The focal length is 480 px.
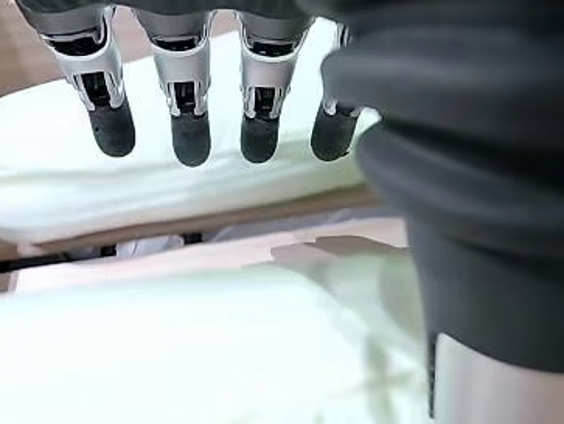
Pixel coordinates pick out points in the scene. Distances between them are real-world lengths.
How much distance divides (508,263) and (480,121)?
0.063 feet

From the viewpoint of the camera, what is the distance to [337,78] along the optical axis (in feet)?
0.230

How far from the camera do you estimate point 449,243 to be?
67 millimetres

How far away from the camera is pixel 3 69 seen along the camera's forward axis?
47.0 cm

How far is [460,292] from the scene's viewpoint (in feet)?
0.228

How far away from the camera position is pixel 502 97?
5.4 cm

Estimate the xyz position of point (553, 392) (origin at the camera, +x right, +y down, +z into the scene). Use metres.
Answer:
(0.036, 0.024, 0.068)

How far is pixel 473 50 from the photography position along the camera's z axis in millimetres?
55

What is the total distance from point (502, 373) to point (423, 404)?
4.1 centimetres

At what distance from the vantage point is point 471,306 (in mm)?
70

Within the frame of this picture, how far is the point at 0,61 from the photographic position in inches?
18.37

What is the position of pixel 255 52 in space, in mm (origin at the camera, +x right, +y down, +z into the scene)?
(-8, -48, 155)

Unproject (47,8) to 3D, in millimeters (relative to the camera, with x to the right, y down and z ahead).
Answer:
(-45, -38, 93)

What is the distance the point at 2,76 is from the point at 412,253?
518 millimetres

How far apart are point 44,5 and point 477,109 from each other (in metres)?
0.080

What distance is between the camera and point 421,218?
0.067m
